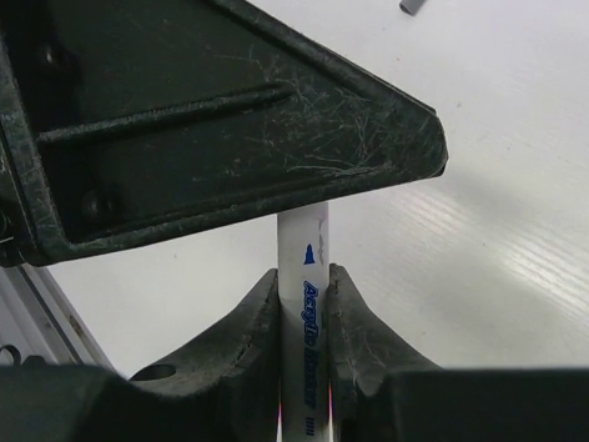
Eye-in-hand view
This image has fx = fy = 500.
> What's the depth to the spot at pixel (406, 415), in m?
About 0.032 meters.
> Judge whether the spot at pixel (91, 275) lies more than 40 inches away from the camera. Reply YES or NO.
NO
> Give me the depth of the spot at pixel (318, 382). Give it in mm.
The spot at pixel (318, 382) sits about 120 millimeters away.
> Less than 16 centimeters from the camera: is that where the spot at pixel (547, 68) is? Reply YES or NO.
NO
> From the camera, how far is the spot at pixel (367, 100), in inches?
It's about 3.9 inches away.
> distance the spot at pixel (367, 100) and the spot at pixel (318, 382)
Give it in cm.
Estimated: 6.8 centimeters.
